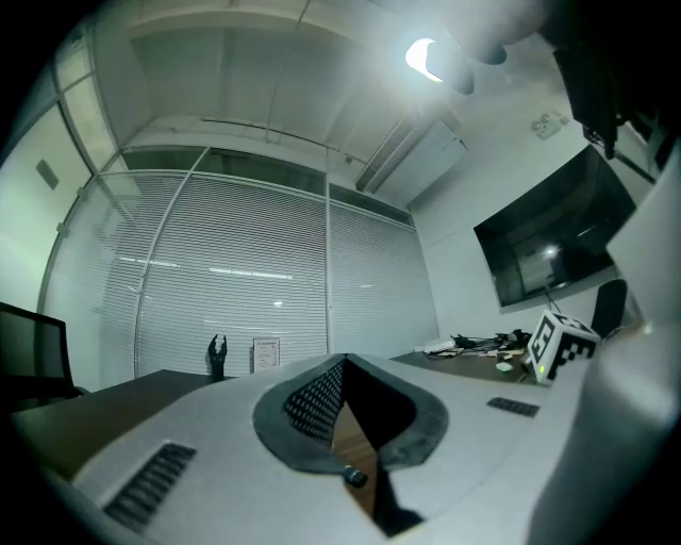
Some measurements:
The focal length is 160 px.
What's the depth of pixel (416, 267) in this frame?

It's roughly 1.78m from the lens.

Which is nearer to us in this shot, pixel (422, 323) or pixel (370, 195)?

Pixel (422, 323) is closer.

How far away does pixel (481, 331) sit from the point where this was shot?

1.17m.

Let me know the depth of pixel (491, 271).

That's 1.05m.

